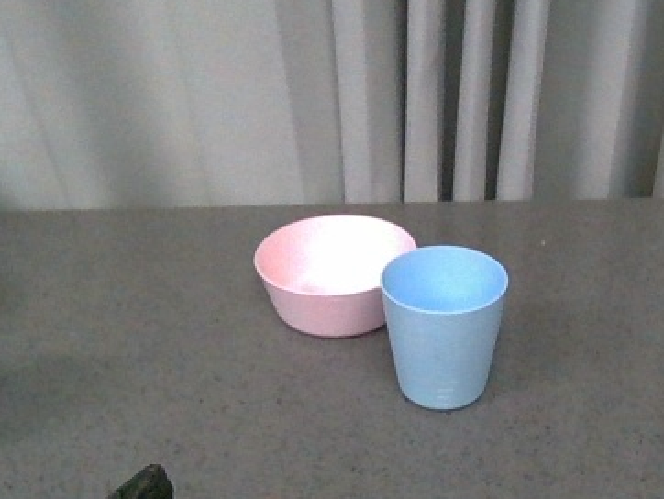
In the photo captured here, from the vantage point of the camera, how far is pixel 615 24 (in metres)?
0.625

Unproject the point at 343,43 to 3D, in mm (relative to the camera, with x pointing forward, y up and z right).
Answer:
(638, 173, 11)

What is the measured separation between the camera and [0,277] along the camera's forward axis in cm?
63.3

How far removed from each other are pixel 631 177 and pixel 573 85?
0.397 ft

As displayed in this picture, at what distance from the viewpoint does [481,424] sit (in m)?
0.429

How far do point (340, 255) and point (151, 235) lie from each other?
0.192 metres

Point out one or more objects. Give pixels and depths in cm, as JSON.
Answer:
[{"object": "grey curtain", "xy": [558, 35], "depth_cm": 63.1}]

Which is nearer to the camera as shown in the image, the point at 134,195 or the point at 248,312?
the point at 248,312

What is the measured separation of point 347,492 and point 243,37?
414 mm

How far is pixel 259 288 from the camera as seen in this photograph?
58.8 cm

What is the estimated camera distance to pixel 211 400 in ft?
1.543

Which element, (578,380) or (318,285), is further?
(318,285)

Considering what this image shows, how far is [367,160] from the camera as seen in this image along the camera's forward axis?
0.693 m

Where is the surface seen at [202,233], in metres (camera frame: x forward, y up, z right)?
(0.679, 0.013, -0.115)

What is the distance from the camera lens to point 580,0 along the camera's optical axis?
624 millimetres

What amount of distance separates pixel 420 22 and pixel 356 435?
360 mm

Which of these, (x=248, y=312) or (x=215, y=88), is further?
(x=215, y=88)

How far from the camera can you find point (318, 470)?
0.407m
